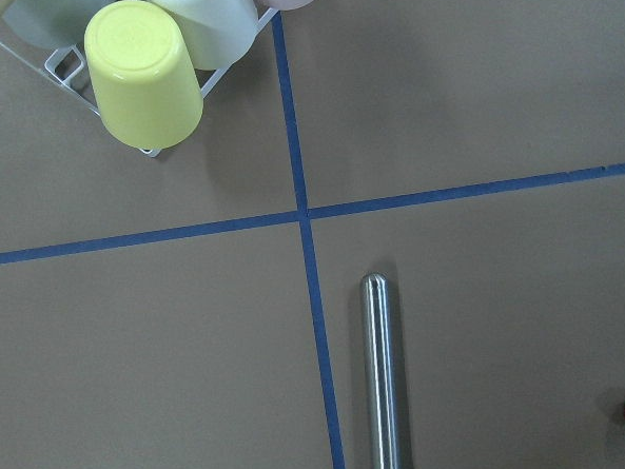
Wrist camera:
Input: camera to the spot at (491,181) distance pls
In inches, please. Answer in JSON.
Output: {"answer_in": 17.1}
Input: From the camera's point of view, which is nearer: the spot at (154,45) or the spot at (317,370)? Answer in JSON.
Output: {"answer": "spot at (154,45)"}
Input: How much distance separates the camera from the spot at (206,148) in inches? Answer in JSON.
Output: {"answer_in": 17.5}
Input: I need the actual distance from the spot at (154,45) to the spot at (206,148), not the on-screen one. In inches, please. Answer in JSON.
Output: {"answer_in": 6.2}
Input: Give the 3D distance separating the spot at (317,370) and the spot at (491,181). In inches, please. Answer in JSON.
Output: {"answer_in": 8.9}
